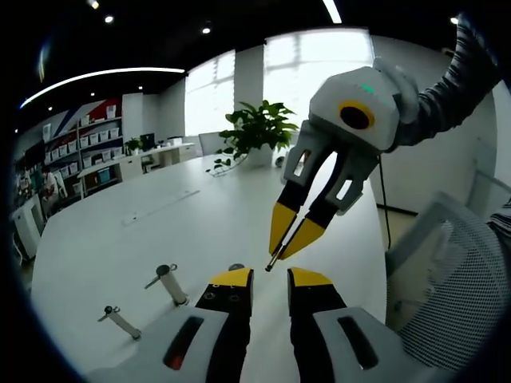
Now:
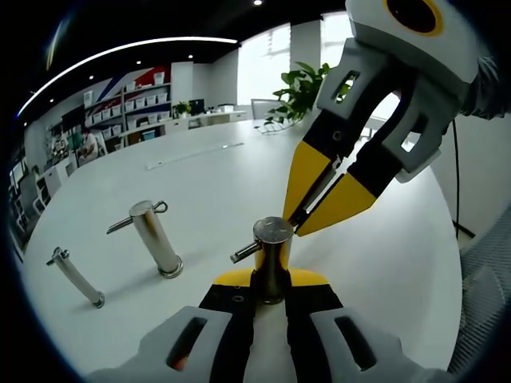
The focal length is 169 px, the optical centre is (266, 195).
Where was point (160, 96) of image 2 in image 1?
[113, 130]
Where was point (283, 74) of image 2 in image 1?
[227, 115]
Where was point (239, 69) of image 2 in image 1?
[185, 100]
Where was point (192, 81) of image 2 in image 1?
[141, 114]
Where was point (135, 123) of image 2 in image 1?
[90, 160]
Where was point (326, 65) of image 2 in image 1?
[266, 101]
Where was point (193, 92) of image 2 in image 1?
[143, 125]
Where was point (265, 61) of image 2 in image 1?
[210, 90]
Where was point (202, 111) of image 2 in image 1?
[153, 146]
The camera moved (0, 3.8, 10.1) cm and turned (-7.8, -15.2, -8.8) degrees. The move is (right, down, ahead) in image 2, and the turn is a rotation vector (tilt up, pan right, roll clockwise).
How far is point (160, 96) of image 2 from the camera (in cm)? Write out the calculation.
Same point in image 1: (113, 130)
Lens distortion: too large to triangulate
Depth: about 334.7 cm
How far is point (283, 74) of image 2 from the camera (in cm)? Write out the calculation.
Same point in image 1: (227, 115)
Lens distortion: too large to triangulate
Depth: about 66.5 cm
